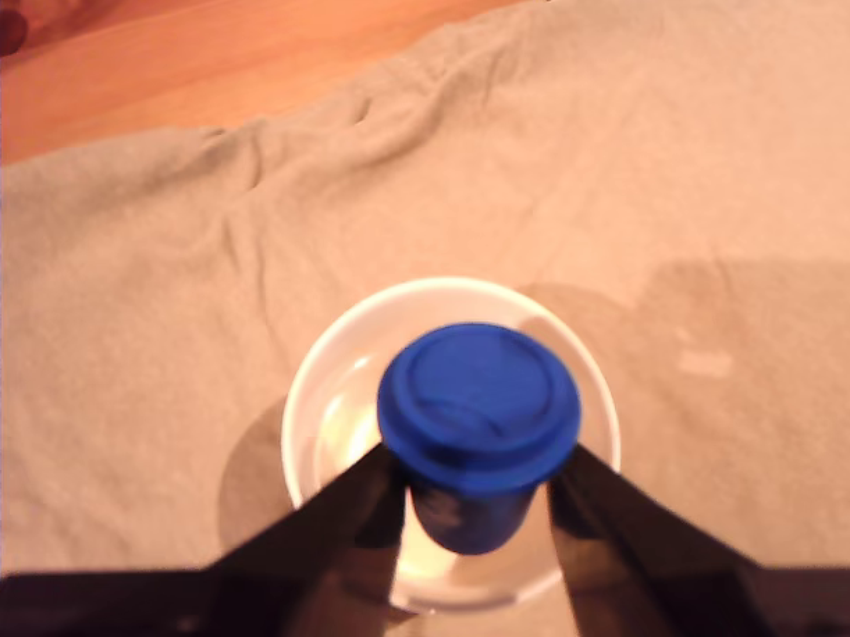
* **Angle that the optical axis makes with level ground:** 67°
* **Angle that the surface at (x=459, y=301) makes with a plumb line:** 37°
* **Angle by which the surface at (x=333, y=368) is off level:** 58°
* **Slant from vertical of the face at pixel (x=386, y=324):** 33°
